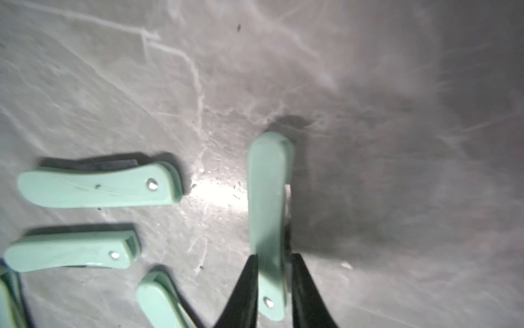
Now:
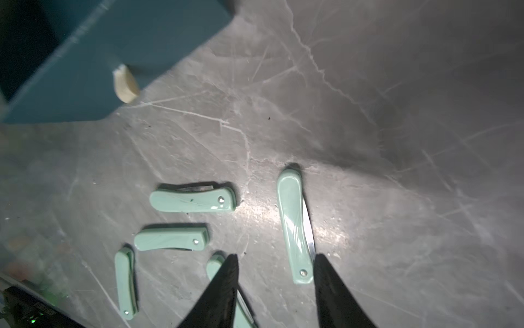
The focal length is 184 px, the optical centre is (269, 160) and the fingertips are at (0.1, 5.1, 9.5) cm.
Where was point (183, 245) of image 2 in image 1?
[93, 261]
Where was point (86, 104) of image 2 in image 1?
out of view
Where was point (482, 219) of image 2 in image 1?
out of view
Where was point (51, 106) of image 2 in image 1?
out of view
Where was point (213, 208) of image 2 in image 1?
[139, 199]
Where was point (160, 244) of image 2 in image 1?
[52, 261]
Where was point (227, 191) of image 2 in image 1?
[163, 169]
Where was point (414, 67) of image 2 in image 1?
out of view
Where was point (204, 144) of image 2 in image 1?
[115, 83]
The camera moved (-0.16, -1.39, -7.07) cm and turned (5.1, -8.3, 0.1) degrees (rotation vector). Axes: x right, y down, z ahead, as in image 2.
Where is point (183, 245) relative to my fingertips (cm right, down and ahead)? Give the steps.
Match in image 1: (93, 261)
Lens distortion: small
With the camera's turn undone = (93, 261) rotated by (-5.1, 8.3, -0.1) degrees = (131, 270)
Disparity in x = 131 - 183 = -52 px
Pixels from centre = 131 - 269 = -138 px
Depth = (focal length * move right - pixels from centre * move ahead) / disparity = (184 * (-0.16) - (-138) * (-7.07)) / (-52) = (-29.44 - 975.66) / (-52) = -1005.1 / (-52) = 19.3 cm
Right of the camera: about -9.1 cm
Down from the camera: about 8.4 cm
Offset = (right, down, depth) - fingertips = (-9.1, 8.4, 19.3) - (0.1, 5.1, 9.5) = (-9.2, 3.3, 9.8) cm
Would the fingertips close on that exact spot? no
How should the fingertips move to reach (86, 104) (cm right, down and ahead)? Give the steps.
Match in image 1: out of view, so can't triangulate
Depth by eye: about 16.2 cm
Right of the camera: about -16.1 cm
Down from the camera: about -4.6 cm
Offset = (right, down, depth) - fingertips = (-16.1, -4.6, 16.2) - (0.1, 5.1, 9.5) = (-16.2, -9.7, 6.7) cm
Would the fingertips close on that exact spot? no
